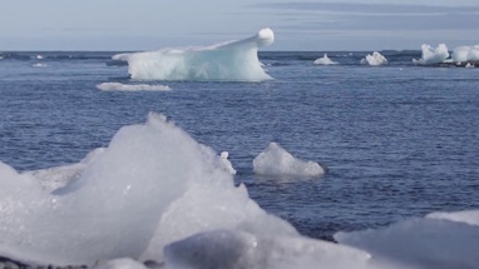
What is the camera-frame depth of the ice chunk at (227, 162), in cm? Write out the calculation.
Edge pixels: (223, 151), (234, 175)
Real size parallel to the image plane ≈ 35.7 cm
Apparent size = √((234 − 223)² + (175 − 151)²) = 26 px
Focal length ≈ 960 px
Distance = focal length × real size ÷ apparent size = 960 × 35.7 ÷ 26 = 1318.2 cm
